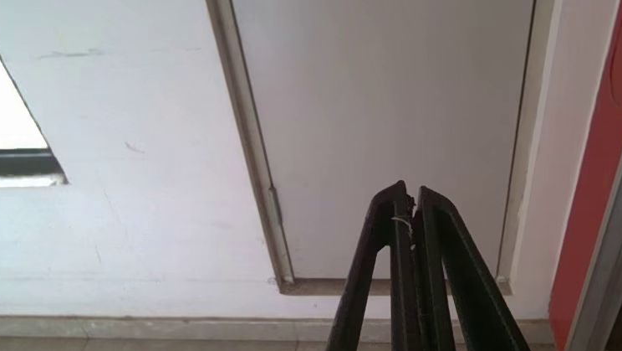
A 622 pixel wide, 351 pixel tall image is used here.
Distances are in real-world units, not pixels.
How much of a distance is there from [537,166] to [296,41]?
0.515 metres

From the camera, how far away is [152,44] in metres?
0.998

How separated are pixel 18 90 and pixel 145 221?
356 mm

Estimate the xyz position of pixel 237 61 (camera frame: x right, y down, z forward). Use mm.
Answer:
(-131, -204, 1023)

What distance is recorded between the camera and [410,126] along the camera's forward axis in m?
1.051

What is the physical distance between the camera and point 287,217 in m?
1.234

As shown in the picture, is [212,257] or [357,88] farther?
[212,257]

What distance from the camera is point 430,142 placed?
1.067 m

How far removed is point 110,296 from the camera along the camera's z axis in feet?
4.732

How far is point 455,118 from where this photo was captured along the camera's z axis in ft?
3.370

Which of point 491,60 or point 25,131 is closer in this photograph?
point 491,60

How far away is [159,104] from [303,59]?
0.288m

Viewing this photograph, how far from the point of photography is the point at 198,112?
41.99 inches

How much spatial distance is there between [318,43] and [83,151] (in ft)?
1.779

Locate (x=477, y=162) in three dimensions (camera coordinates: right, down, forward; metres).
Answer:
(0.336, -0.028, 1.075)

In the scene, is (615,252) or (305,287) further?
(305,287)

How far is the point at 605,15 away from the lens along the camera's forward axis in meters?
0.839

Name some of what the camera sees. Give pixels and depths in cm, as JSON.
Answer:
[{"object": "white panel", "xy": [378, 88], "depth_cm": 101.3}]
